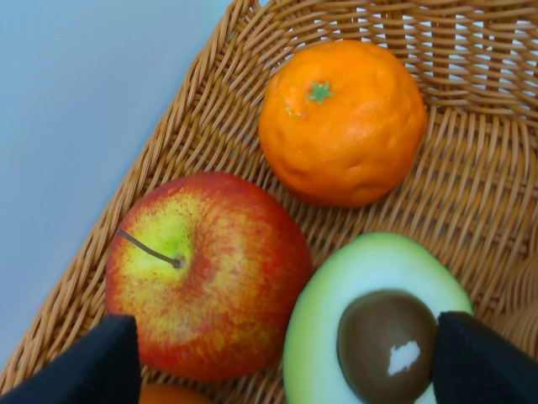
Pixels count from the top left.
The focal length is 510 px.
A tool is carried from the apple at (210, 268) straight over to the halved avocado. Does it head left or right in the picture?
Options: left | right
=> right
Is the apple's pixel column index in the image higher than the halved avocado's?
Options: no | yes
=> no
